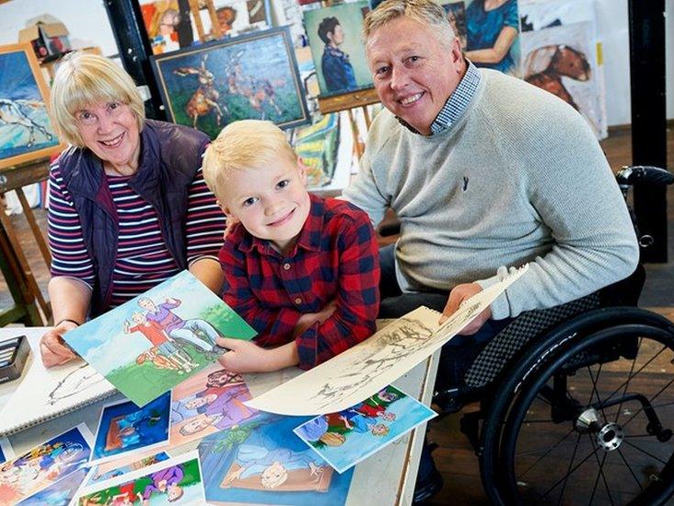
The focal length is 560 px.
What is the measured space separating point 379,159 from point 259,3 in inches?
63.0

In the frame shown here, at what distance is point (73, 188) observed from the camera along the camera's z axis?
1419 mm

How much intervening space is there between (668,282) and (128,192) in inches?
88.6

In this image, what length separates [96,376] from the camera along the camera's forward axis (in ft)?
3.32

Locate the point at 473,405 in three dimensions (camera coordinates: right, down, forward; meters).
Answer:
(0.51, 0.57, 2.13)

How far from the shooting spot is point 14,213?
247 inches

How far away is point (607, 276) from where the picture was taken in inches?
46.6

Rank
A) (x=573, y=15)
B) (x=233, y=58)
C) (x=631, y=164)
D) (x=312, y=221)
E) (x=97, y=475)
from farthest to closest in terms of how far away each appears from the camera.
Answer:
(x=573, y=15), (x=631, y=164), (x=233, y=58), (x=312, y=221), (x=97, y=475)

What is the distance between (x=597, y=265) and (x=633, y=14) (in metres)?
1.52

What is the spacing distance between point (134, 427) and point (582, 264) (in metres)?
0.90

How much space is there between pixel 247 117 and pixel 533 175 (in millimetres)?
1422

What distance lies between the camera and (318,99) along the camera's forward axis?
2.43 metres

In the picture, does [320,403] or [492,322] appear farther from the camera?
[492,322]

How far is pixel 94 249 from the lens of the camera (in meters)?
1.49

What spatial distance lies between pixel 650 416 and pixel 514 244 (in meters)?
0.65

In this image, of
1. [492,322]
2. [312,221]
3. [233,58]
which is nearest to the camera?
[312,221]

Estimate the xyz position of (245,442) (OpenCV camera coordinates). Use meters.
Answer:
(-0.13, 0.27, 0.79)

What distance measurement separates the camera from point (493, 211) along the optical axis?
4.08ft

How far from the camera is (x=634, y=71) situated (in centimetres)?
228

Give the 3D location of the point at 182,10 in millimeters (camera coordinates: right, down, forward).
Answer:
(-715, -1122, 2553)

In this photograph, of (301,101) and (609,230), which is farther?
(301,101)

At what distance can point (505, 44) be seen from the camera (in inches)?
94.6

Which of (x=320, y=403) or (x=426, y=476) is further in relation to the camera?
(x=426, y=476)
